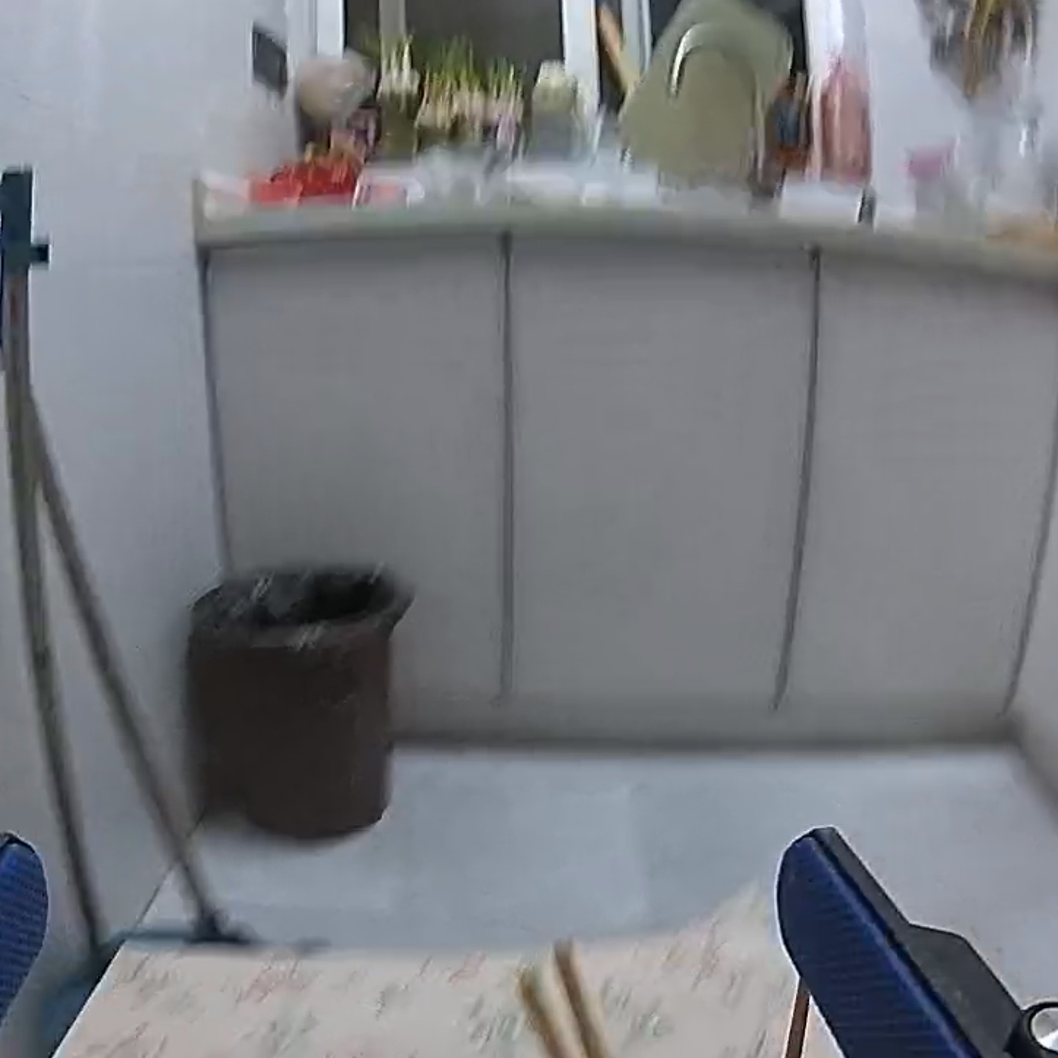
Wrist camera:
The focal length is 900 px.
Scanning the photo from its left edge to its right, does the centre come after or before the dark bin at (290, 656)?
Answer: After.
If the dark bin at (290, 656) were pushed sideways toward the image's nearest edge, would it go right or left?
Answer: Left.
